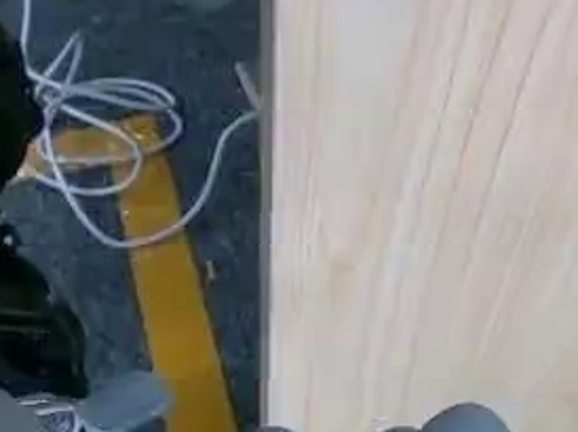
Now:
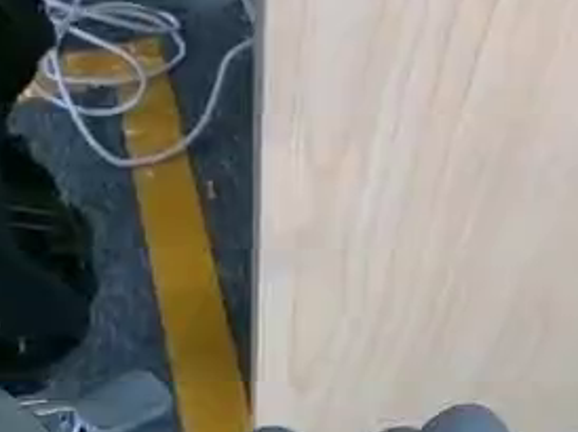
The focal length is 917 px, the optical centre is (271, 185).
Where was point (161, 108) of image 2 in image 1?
[158, 187]
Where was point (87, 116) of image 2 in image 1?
[81, 196]
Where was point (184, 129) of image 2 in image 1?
[182, 208]
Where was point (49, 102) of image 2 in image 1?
[41, 182]
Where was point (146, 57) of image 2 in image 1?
[142, 135]
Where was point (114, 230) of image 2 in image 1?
[111, 316]
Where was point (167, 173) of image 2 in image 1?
[165, 255]
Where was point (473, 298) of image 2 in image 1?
[498, 388]
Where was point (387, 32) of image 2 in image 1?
[407, 112]
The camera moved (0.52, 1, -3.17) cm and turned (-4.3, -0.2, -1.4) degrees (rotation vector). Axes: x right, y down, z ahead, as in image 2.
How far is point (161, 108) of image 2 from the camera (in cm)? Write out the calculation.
Same point in image 1: (158, 187)
Lens distortion: small
Without the rotation = (158, 187) rotated by (4.3, 0.2, 1.4) degrees = (162, 115)
Parallax in y = 115 - 108 = 7 px, too small to triangulate
Depth by eye ~ 103.7 cm
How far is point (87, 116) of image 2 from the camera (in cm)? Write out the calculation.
Same point in image 1: (81, 196)
Lens distortion: small
Without the rotation = (81, 196) rotated by (4.3, 0.2, 1.4) degrees = (85, 123)
Parallax in y = 123 - 116 = 7 px, too small to triangulate
Depth by eye ~ 102.4 cm
